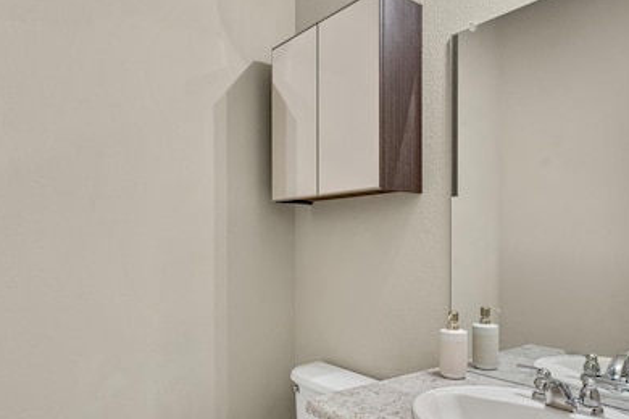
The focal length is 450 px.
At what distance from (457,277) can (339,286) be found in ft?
1.77

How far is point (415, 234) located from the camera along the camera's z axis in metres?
1.59

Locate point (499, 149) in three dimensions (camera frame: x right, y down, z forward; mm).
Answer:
(540, -169, 1414)

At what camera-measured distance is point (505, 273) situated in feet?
4.44

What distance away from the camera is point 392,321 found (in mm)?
1642

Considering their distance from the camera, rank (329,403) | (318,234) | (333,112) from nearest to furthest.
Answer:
(329,403), (333,112), (318,234)

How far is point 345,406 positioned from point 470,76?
3.51ft

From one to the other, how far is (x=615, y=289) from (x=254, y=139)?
4.56ft

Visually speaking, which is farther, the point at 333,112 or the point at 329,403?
the point at 333,112

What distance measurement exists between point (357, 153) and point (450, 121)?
310 millimetres

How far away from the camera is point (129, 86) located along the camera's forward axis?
5.38 feet

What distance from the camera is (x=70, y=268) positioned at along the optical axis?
1.45 meters

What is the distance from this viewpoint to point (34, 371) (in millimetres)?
1355

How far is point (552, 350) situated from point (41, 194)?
161 cm

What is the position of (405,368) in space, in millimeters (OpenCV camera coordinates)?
(321, 572, 1578)

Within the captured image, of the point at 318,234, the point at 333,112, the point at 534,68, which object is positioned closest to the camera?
the point at 534,68

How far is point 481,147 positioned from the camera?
1.46 meters

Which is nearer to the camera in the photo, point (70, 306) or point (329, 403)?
point (329, 403)

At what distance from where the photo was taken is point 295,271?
2054 mm

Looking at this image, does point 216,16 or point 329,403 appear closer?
point 329,403

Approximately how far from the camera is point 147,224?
163 centimetres

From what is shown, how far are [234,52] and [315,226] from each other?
807 millimetres

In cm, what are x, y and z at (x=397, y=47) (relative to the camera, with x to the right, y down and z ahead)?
(26, -51, 154)
